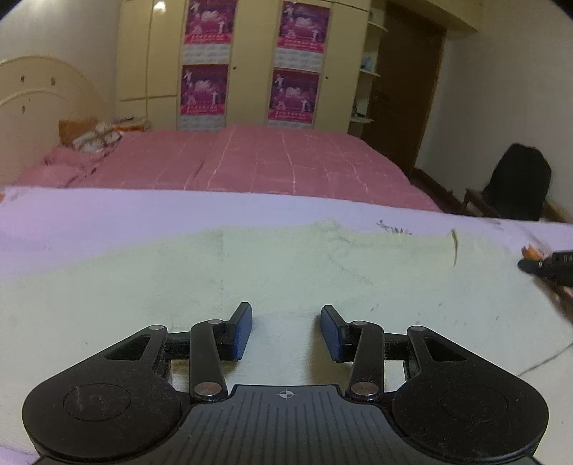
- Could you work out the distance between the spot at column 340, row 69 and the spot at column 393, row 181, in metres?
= 1.406
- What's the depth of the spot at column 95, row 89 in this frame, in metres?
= 1.256
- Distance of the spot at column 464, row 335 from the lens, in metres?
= 0.146
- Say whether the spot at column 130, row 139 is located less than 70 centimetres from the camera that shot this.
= No.
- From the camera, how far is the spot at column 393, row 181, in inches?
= 43.3
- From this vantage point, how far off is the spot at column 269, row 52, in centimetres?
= 168.6
